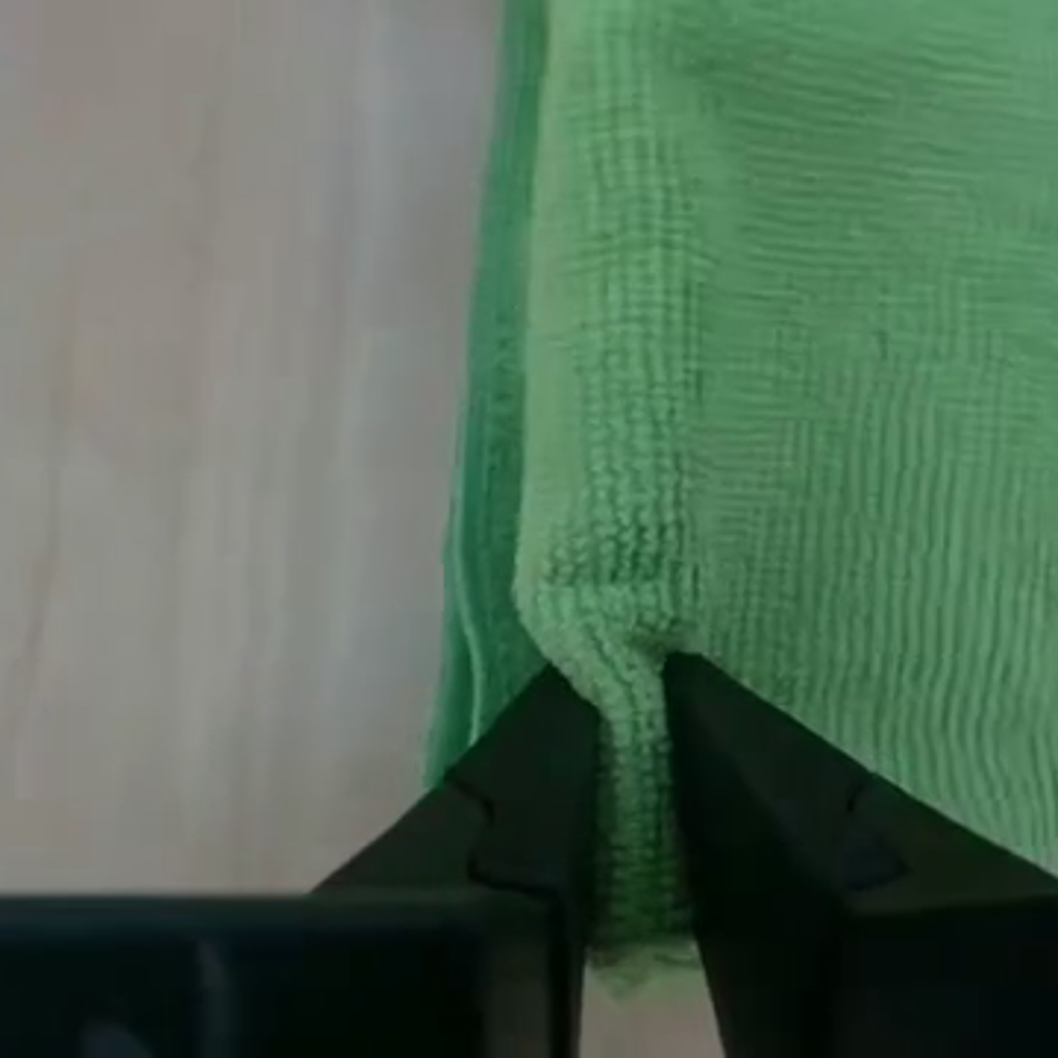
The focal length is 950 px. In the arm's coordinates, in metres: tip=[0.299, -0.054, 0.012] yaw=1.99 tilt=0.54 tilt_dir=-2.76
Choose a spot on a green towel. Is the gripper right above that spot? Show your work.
Green towel: at (777, 486)
Where the gripper would land: (615, 706)
Offset right in the image ~ 0.019 m
Offset up in the image ~ 0.026 m
Image right, in the arm's axes = (cos(yaw), sin(yaw)) = (cos(1.99), sin(1.99)) = (-0.407, 0.913)
Image up, in the arm's axes = (-sin(yaw), cos(yaw)) = (-0.913, -0.407)
Move = offset right * image right + offset up * image up = 0.019 * (-0.407, 0.913) + 0.026 * (-0.913, -0.407) = (-0.031, 0.007) m
Goal = tip + move = (0.299, -0.054) + (-0.031, 0.007) = (0.268, -0.047) m
Length of the move = sqrt((-0.031)**2 + 0.007**2) = 0.032 m
Lined up (within 0.02 m)? 0.032 >= 0.02, so no
